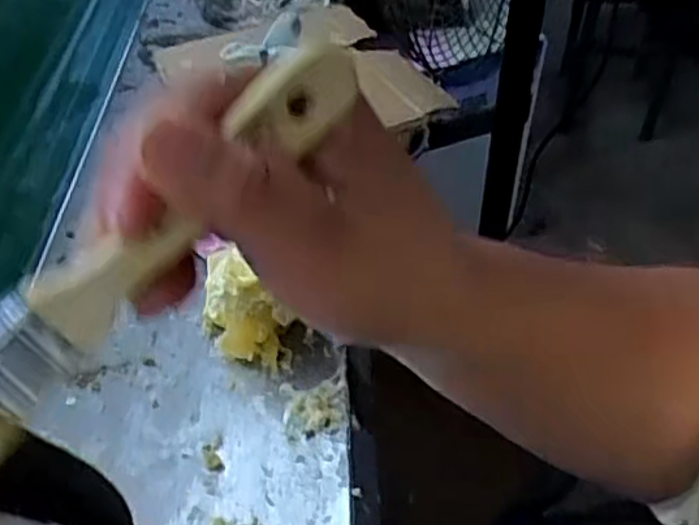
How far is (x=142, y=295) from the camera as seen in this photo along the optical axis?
0.651ft

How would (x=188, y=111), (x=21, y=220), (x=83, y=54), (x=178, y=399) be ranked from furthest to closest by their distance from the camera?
(x=83, y=54) > (x=21, y=220) > (x=178, y=399) > (x=188, y=111)

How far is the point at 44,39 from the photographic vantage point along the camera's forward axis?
1.02 m

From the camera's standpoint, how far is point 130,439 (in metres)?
0.47

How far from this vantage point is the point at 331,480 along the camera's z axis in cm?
43.5

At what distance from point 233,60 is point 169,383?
1.149 ft

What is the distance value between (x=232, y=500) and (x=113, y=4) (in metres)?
0.85

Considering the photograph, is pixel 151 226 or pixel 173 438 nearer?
pixel 151 226

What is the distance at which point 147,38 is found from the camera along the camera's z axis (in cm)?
88.4

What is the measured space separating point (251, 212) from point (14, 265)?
0.52 metres

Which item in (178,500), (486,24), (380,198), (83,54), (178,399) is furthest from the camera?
(486,24)

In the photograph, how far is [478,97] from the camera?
50.55 inches

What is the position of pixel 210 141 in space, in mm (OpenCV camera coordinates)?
(-33, -29, 179)

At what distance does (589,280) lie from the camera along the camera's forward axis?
0.29 m

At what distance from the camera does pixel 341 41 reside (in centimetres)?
84.4

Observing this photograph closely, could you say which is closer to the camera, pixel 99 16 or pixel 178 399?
pixel 178 399

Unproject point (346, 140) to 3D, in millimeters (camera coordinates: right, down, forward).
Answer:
(-1, -32, 199)

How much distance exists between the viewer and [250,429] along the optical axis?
0.47 meters

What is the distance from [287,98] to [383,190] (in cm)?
3.6

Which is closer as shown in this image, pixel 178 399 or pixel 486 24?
pixel 178 399

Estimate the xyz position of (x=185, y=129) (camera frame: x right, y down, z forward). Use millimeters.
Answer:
(-39, -32, 177)

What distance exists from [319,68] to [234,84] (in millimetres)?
22

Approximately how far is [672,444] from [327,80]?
0.21 meters
